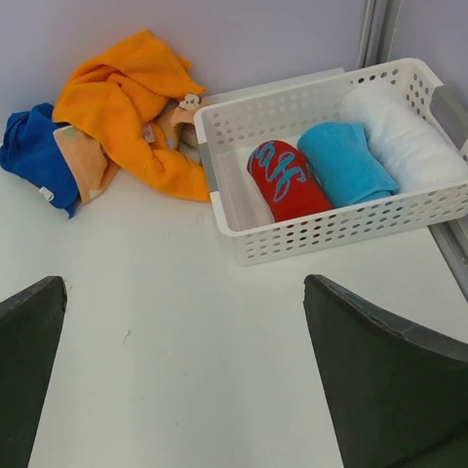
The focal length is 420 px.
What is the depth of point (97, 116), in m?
0.592
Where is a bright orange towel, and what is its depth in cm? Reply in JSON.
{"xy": [128, 100], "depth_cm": 60.1}
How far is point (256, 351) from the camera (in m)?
0.445
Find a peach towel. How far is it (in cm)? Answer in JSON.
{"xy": [86, 161], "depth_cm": 58.2}
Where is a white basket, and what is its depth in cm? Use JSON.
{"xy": [350, 220], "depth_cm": 45.4}
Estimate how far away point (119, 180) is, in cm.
62.3
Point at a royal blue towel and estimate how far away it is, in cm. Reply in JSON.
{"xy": [34, 153], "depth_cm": 61.0}
